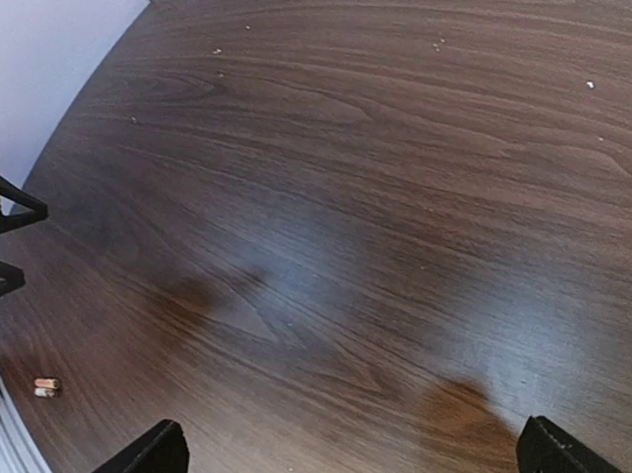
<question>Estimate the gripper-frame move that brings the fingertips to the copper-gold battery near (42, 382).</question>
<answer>In gripper coordinates, the offset from the fingertips to the copper-gold battery near (42, 382) is 34.0 centimeters to the left, 19.2 centimeters down and 17.2 centimeters forward.</answer>
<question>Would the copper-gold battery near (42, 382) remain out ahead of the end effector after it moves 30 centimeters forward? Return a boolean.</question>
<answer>false</answer>
